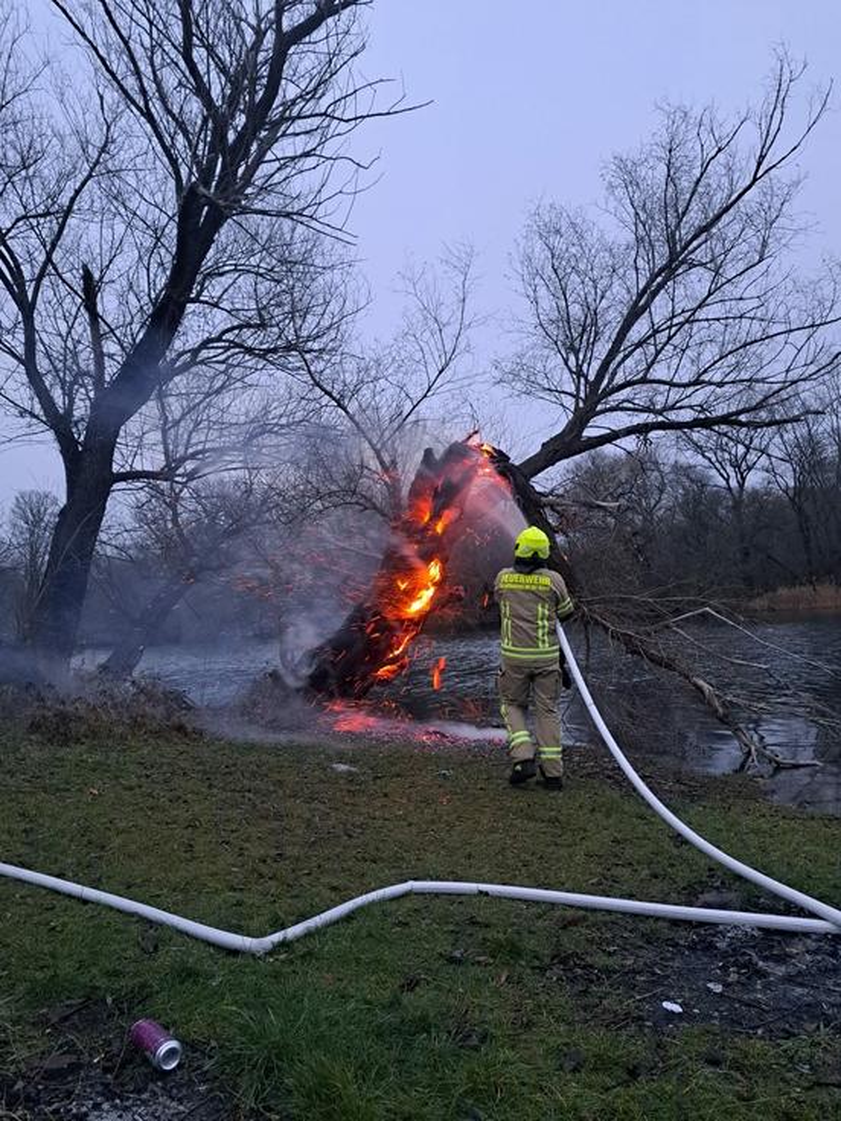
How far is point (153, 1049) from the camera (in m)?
2.50
